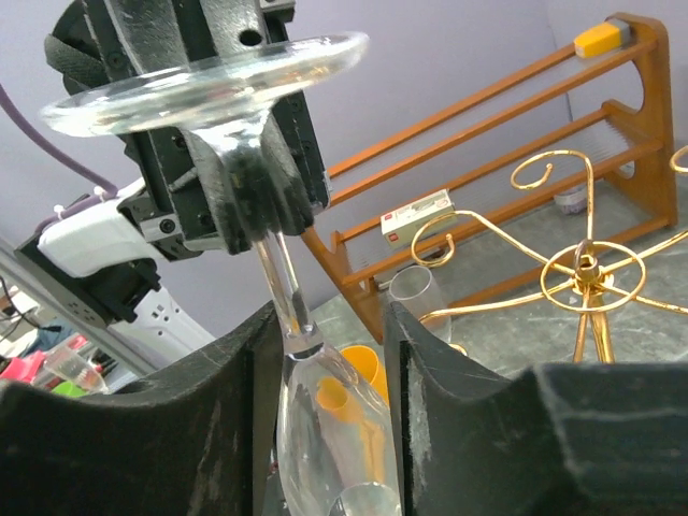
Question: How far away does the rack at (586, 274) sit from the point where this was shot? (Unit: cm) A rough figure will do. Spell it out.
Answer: twenty-five centimetres

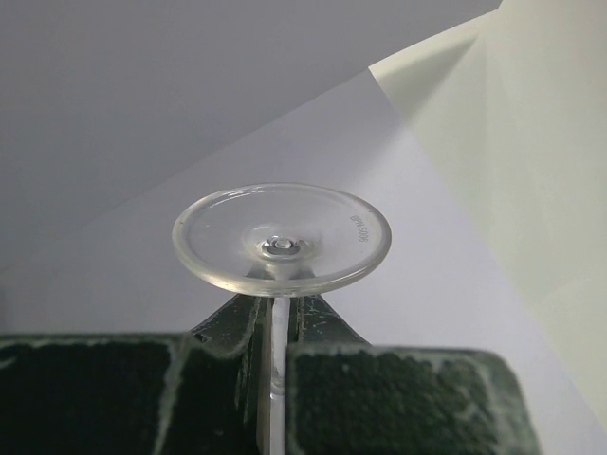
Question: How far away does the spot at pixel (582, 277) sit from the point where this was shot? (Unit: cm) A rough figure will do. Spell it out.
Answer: seventy-five centimetres

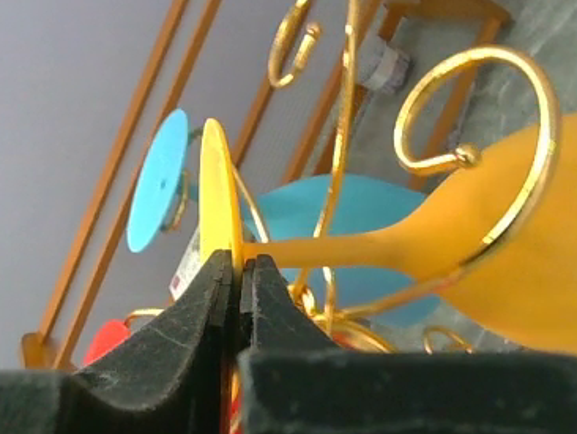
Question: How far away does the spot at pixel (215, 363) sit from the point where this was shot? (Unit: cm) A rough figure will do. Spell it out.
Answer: eight centimetres

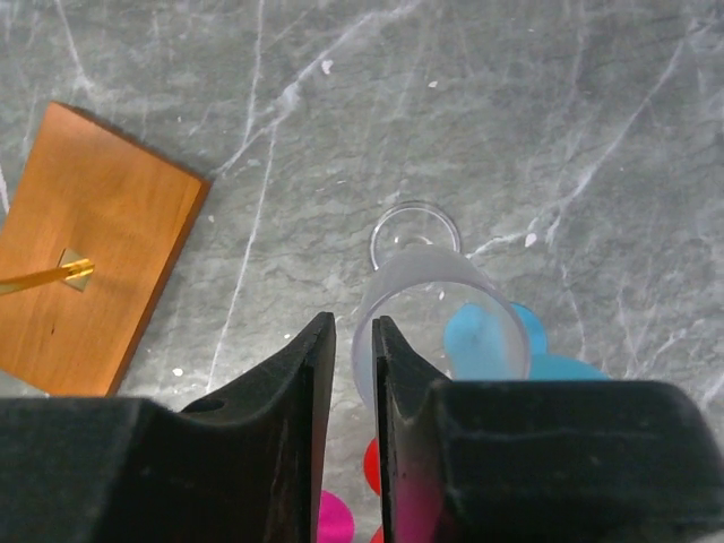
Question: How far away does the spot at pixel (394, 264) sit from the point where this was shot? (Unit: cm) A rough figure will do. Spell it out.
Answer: thirty-three centimetres

